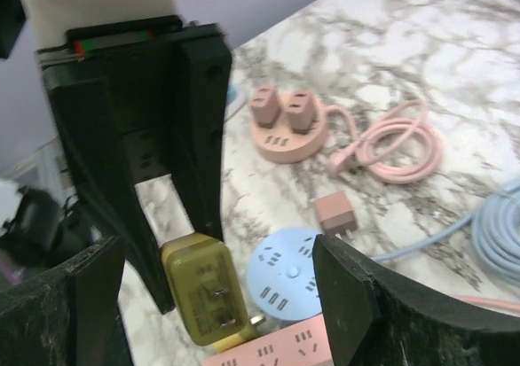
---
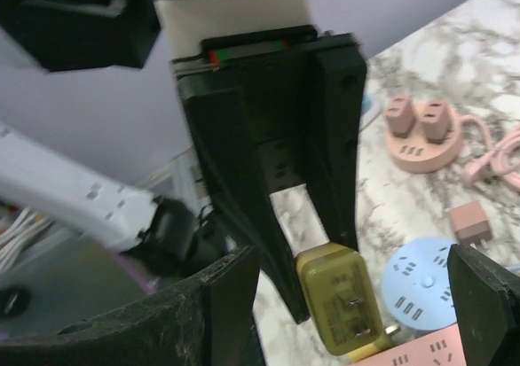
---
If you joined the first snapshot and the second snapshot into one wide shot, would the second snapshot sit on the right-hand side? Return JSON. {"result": "no"}
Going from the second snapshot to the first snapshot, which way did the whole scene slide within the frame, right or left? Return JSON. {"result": "left"}
